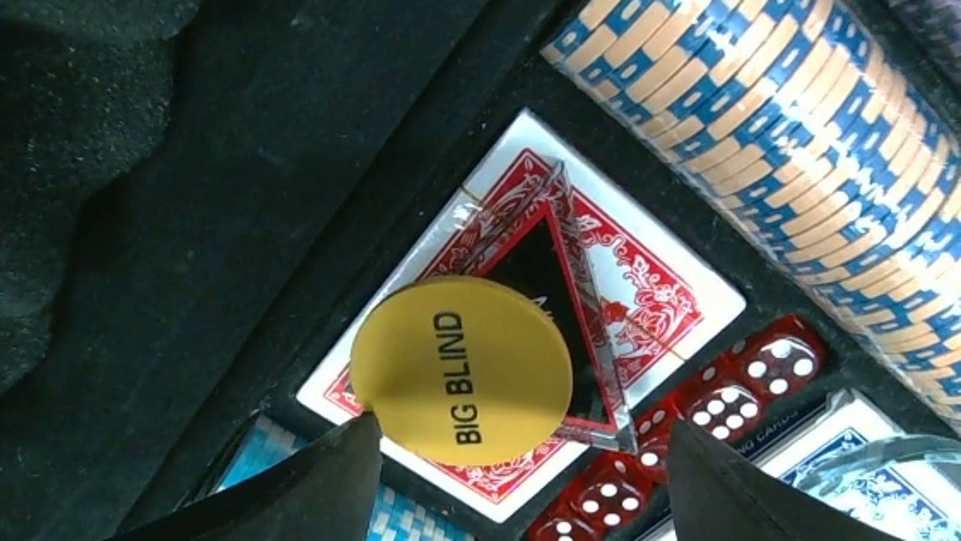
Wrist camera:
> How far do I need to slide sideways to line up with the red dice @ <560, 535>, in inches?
My estimate is 0.3 inches right.
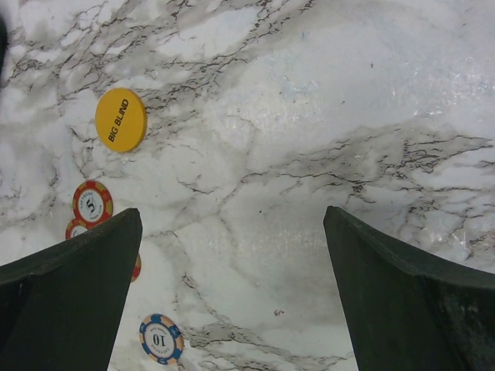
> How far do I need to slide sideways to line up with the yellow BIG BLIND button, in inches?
My estimate is 3.4 inches left.
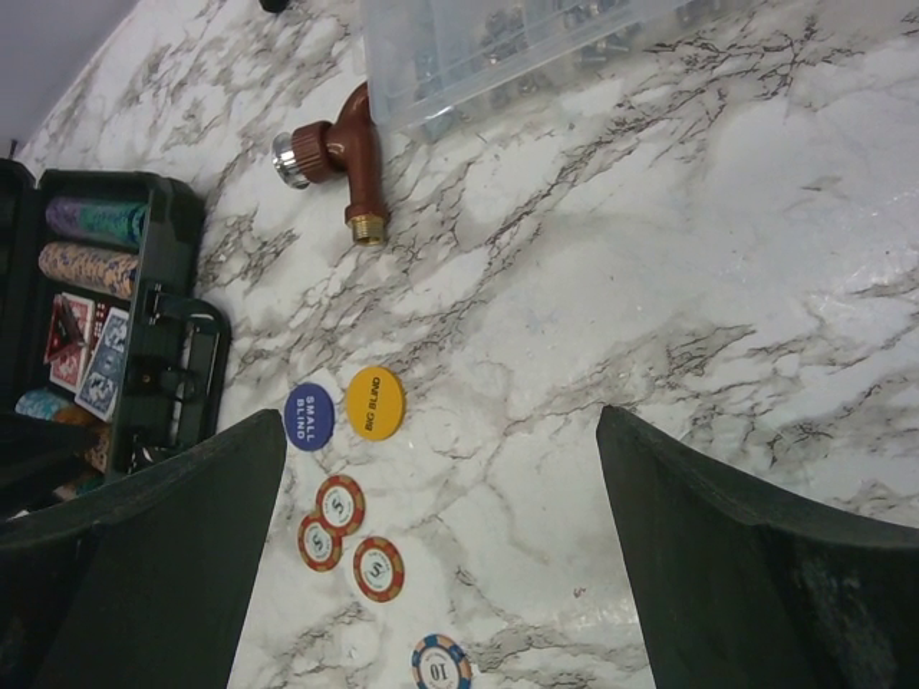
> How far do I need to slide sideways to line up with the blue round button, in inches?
My estimate is 4.0 inches left.
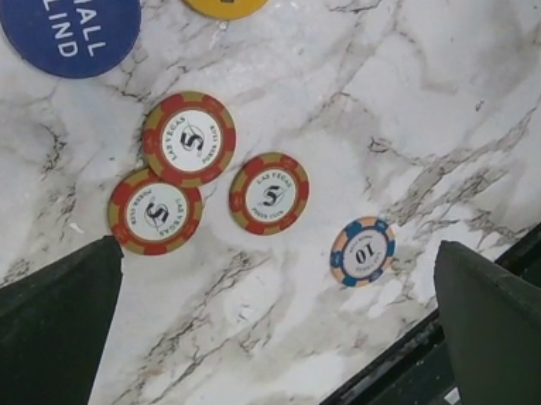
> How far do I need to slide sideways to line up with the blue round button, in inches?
My estimate is 3.0 inches left.
